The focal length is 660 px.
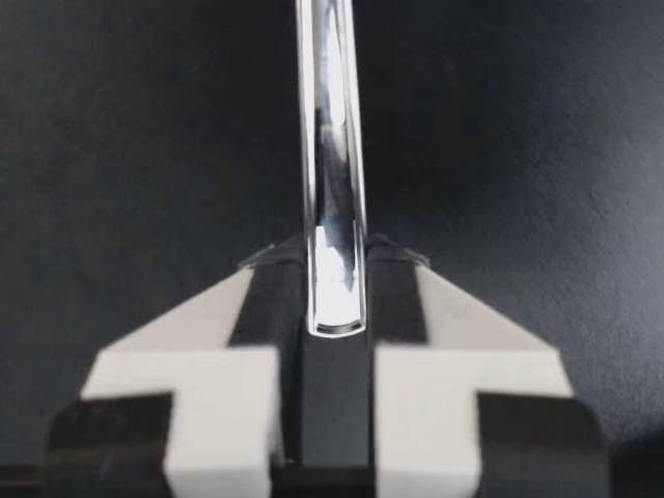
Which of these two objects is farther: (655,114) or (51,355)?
(51,355)

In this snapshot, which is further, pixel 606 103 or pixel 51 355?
pixel 51 355

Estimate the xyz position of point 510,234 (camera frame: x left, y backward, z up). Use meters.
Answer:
(-0.051, -0.184, 0.007)

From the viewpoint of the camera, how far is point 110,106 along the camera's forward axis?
0.198 m

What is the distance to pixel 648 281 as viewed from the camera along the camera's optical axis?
0.180 m

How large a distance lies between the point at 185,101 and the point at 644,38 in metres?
0.124

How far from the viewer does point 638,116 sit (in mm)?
168

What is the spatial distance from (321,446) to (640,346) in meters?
0.104

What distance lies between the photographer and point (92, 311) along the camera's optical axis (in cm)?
22.3

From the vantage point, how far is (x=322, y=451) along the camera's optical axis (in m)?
0.221

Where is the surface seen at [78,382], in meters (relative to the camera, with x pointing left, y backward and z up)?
(0.089, -0.234, -0.044)

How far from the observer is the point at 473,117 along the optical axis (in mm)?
177

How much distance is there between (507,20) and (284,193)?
76 mm

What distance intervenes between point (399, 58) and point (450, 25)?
0.015m

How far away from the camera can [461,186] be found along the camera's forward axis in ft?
0.600

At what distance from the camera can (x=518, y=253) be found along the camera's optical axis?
0.608ft

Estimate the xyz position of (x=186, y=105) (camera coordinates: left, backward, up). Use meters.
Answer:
(0.042, -0.192, 0.045)

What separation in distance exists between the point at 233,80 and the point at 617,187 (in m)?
0.109

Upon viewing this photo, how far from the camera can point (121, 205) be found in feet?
0.682

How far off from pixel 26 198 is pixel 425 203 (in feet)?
0.422
